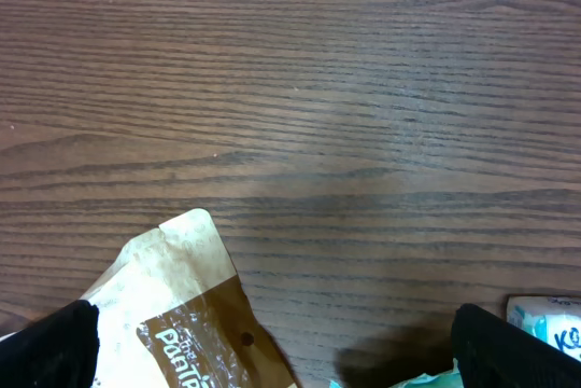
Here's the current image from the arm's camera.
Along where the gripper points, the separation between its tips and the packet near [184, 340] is 63 millimetres.
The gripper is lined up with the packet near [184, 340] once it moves 54 millimetres left and 76 millimetres down.
